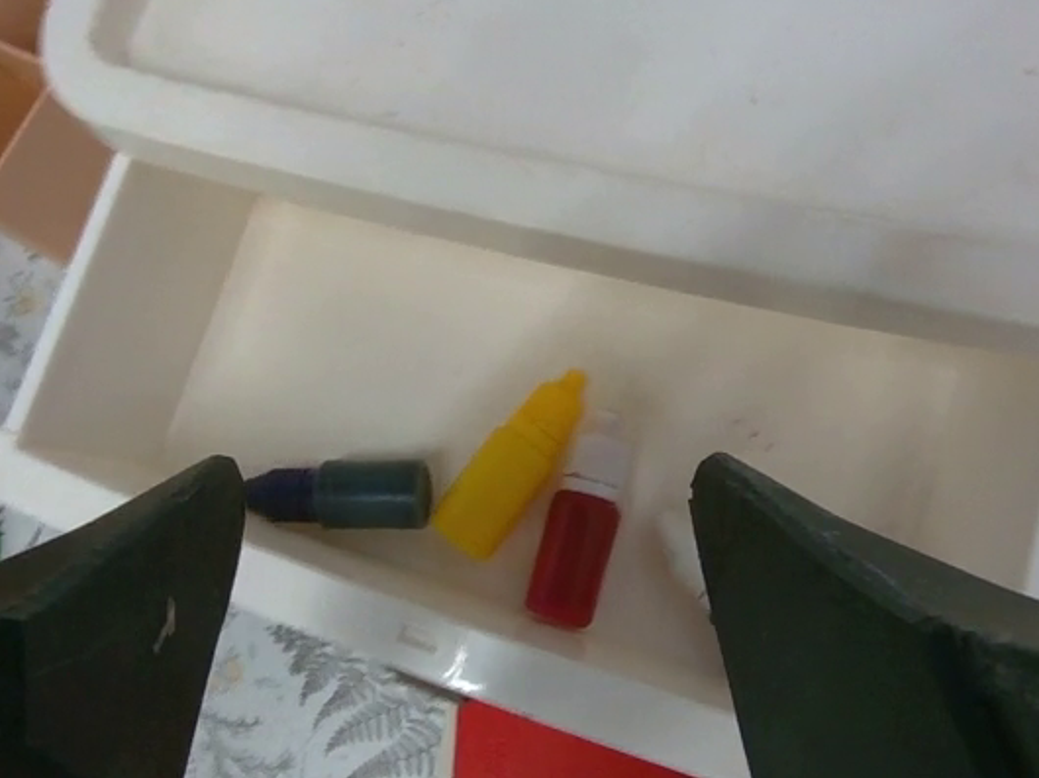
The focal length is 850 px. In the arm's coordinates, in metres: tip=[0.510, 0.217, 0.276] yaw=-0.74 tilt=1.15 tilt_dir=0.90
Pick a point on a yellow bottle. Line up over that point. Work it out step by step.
Yellow bottle: pixel (506, 475)
Going straight down, the gripper lands at: (523, 520)
Error right in the picture ≈ -0.004 m
Error up in the picture ≈ 0.013 m
Picture right, in the arm's axes = (cos(yaw), sin(yaw)) = (cos(-0.74), sin(-0.74)) = (0.738, -0.674)
Picture up, in the arm's axes = (-sin(yaw), cos(yaw)) = (0.674, 0.738)
Move = error right * picture right + error up * picture up = -0.004 * (0.738, -0.674) + 0.013 * (0.674, 0.738) = (0.006, 0.012) m
Target = tip + move = (0.510, 0.217) + (0.006, 0.012) = (0.516, 0.229) m
Distance to move = sqrt(0.006^2 + 0.012^2) = 0.013 m
Lined up before the move (within 0.02 m)? 0.013 < 0.02, so yes
